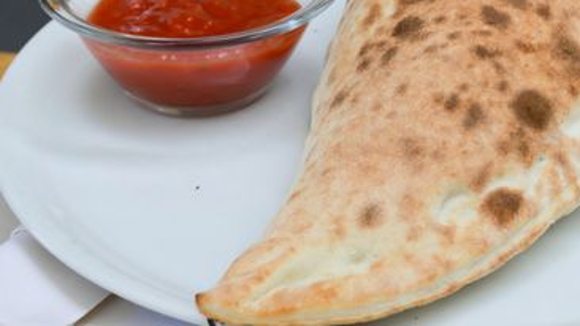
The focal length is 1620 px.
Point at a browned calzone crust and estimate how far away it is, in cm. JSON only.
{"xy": [454, 111], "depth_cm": 49.7}
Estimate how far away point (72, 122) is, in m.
0.57
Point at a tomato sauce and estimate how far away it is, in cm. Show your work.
Pixel: (194, 21)
Opposite edges: (87, 40), (300, 37)
Size in pixels = sqrt((300 - 87)^2 + (40 - 37)^2) = 213 px
Physical size ≈ 7.7 cm
Distance = focal length * physical size / size in pixels = 1620 * 7.7 / 213 = 58.6 cm
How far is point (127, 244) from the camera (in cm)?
50.5
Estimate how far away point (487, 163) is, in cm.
48.9
